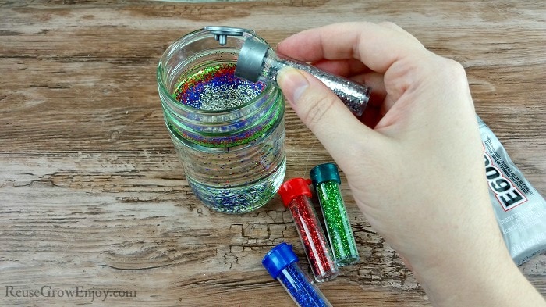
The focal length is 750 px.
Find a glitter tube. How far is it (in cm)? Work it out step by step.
Pixel: (274, 62)
Edge pixels: (239, 53), (369, 98)
Apparent span = √((369 - 239)² + (98 - 53)²) = 138 px
Actual span ≈ 7.6 cm
Depth = focal length × actual span / apparent span = 750 × 7.6 / 138 = 41.3 cm
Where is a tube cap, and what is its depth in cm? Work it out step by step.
Pixel: (250, 59)
Edge pixels: (244, 78), (257, 41)
Apparent span = √((257 - 244)² + (78 - 41)²) = 39 px
Actual span ≈ 2.2 cm
Depth = focal length × actual span / apparent span = 750 × 2.2 / 39 = 42.3 cm
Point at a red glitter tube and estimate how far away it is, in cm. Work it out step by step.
Pixel: (309, 228)
Edge pixels: (291, 179), (328, 279)
Apparent span = √((328 - 291)² + (279 - 179)²) = 107 px
Actual span ≈ 6.7 cm
Depth = focal length × actual span / apparent span = 750 × 6.7 / 107 = 47.0 cm
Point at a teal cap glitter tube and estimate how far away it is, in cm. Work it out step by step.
Pixel: (335, 213)
Edge pixels: (321, 164), (349, 264)
Apparent span = √((349 - 321)² + (264 - 164)²) = 104 px
Actual span ≈ 6.6 cm
Depth = focal length × actual span / apparent span = 750 × 6.6 / 104 = 47.6 cm
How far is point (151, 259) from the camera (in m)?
0.47
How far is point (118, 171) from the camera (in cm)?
50.3
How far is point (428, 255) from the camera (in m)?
0.39
